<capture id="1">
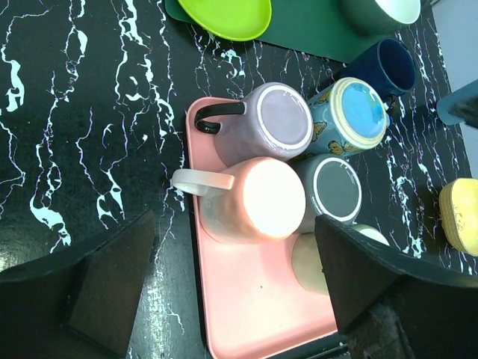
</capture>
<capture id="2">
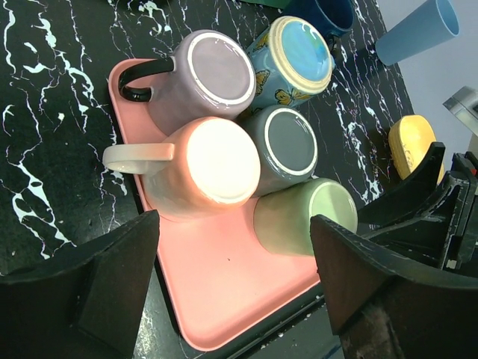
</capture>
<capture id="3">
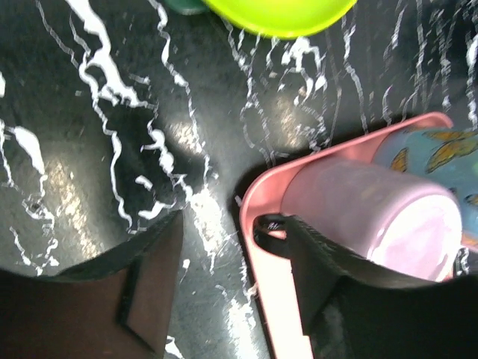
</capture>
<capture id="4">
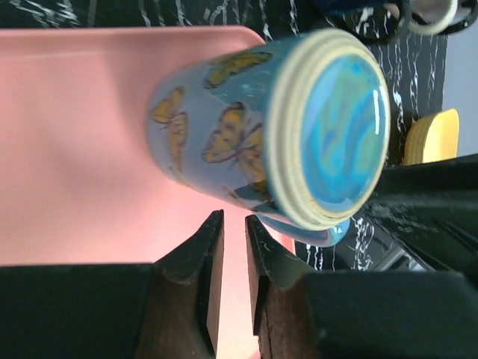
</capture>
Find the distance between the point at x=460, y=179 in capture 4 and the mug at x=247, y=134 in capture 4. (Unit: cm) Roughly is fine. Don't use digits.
Fourteen centimetres
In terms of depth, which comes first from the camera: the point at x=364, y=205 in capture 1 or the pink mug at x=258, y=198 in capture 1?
The pink mug at x=258, y=198 in capture 1
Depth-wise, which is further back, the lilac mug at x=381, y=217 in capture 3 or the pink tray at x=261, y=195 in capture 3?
The pink tray
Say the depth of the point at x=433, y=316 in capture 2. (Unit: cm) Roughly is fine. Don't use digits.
Six centimetres
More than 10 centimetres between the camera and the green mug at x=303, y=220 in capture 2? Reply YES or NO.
YES
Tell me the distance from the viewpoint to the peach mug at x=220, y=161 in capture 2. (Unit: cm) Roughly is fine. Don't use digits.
Twenty-four centimetres
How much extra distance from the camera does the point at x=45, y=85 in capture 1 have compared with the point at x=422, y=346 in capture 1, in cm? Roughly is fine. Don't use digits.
Twenty-two centimetres
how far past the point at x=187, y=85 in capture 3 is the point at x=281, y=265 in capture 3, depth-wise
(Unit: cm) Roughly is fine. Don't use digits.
Six centimetres
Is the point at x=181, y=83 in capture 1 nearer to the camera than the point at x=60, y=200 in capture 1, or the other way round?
The point at x=60, y=200 in capture 1
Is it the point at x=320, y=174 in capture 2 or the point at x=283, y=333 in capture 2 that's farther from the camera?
The point at x=320, y=174 in capture 2
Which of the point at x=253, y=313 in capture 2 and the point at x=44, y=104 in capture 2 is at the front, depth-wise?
The point at x=44, y=104 in capture 2
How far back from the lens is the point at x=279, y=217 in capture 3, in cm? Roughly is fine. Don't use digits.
Nineteen centimetres
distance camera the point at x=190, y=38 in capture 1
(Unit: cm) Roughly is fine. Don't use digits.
Thirty-seven centimetres
